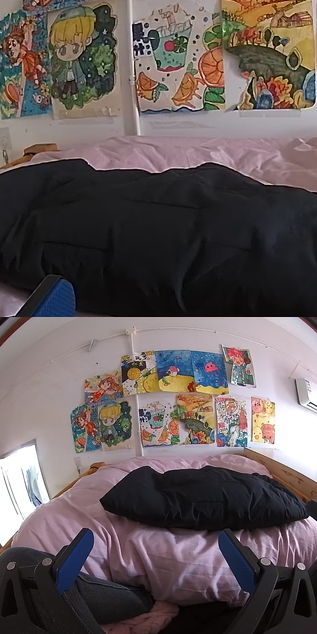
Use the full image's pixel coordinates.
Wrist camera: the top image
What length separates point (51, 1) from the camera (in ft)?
3.658

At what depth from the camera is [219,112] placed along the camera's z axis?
1052mm

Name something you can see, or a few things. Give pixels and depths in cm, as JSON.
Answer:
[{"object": "bulky black padded garment", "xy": [200, 248], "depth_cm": 27.1}]

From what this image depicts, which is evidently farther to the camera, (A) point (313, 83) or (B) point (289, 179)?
(A) point (313, 83)

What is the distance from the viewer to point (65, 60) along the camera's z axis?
115.8cm

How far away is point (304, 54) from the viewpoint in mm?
935

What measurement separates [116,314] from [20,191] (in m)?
0.194

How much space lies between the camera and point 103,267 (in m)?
0.281

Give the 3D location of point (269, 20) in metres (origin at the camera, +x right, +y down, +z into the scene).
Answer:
(0.293, -0.387, 0.940)

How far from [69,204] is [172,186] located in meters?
0.102

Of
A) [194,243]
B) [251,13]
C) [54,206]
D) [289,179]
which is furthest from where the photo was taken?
[251,13]

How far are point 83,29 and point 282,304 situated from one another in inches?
41.97

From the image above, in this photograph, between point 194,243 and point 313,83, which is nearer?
point 194,243

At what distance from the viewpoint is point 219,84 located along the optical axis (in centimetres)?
103.0

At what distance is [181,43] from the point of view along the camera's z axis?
1.031 meters

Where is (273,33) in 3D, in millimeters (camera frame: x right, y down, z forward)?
(308, -352, 945)

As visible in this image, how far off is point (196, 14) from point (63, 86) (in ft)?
1.611

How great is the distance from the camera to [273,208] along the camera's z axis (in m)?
0.309
